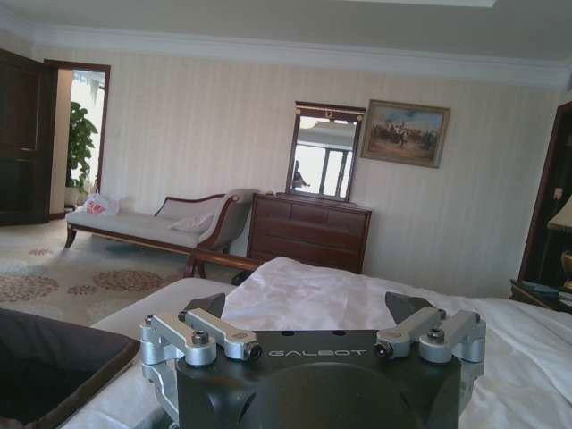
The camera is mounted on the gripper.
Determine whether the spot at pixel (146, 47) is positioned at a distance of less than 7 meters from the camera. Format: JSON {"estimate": true}
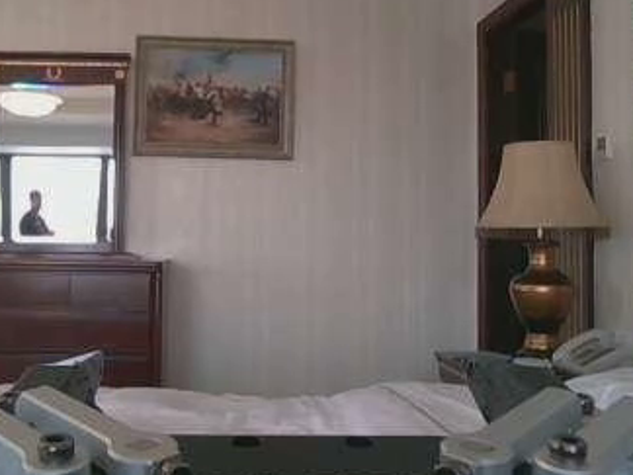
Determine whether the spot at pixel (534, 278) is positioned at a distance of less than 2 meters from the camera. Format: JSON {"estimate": false}
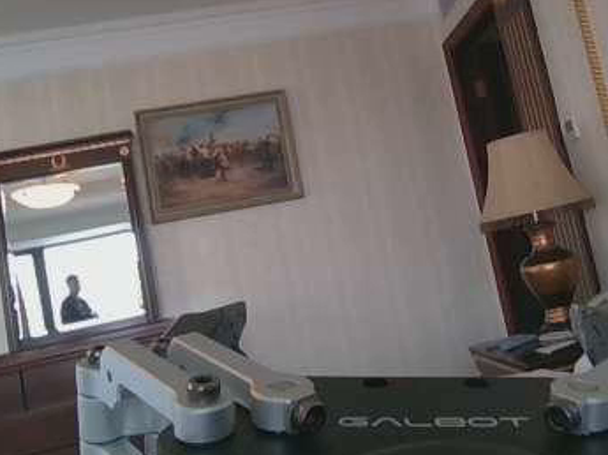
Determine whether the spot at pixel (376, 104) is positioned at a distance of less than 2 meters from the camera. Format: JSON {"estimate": false}
